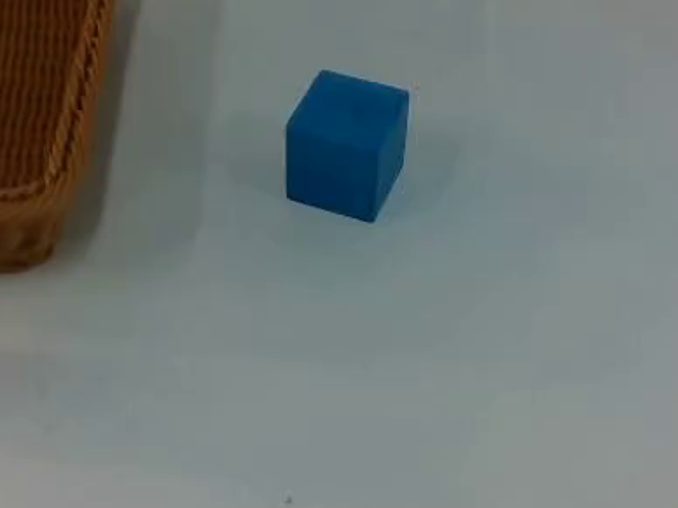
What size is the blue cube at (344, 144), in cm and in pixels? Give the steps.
Real size ≈ 6.8 cm
Opposite edges: (328, 209), (361, 79)
Size in the image = √((361 − 328)² + (209 − 79)²) = 134 px
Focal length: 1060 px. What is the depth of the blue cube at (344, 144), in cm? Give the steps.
Distance = focal length × real size / size in the image = 1060 × 6.8 / 134 = 53.8 cm
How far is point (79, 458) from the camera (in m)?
0.46
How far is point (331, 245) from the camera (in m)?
0.54
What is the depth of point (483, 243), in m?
0.55
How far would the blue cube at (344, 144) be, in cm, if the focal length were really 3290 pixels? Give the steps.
Distance = focal length × real size / size in the image = 3290 × 6.8 / 134 = 167.0 cm
